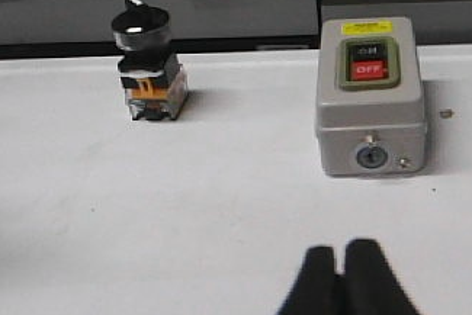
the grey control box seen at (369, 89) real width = 2.2 inches
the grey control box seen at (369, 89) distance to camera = 14.8 inches
